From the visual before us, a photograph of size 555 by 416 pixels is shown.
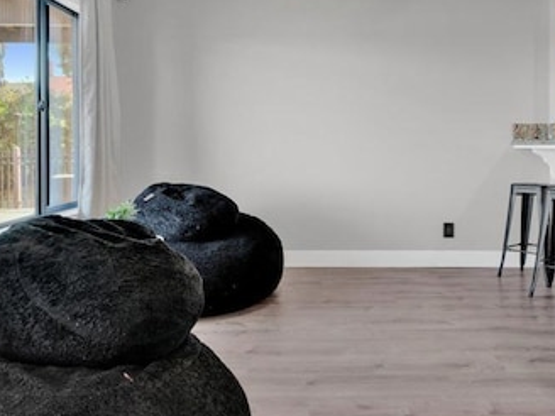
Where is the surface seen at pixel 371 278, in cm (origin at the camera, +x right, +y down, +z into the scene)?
(75, 55, 448)

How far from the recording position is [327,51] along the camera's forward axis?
4.76 meters

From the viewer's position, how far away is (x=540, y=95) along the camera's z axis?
4668 mm

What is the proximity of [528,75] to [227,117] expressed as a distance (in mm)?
2632

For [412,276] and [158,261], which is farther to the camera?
[412,276]

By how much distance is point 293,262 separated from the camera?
492cm

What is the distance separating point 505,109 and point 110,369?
4221mm

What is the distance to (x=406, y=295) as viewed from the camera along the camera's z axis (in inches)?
155

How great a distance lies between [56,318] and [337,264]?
142 inches

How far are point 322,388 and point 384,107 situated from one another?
295 centimetres

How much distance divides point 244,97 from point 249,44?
1.49 ft

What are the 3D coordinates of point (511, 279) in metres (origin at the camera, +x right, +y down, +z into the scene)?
(1.82, 0.55, 4.33)

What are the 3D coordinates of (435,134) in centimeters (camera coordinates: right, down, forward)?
(137, -64, 477)

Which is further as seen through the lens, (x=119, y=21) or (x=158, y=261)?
(x=119, y=21)

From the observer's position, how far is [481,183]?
188 inches

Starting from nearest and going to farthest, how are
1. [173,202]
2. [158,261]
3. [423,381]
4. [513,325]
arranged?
[158,261]
[423,381]
[513,325]
[173,202]

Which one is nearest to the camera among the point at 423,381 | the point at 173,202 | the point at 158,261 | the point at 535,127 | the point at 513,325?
the point at 158,261

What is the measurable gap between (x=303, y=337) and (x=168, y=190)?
60.6 inches

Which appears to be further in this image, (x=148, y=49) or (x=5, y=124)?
(x=148, y=49)

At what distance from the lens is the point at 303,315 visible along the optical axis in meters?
3.51

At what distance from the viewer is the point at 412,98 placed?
15.6 ft

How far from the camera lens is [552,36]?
15.0 ft

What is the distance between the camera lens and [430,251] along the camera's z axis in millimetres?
4837
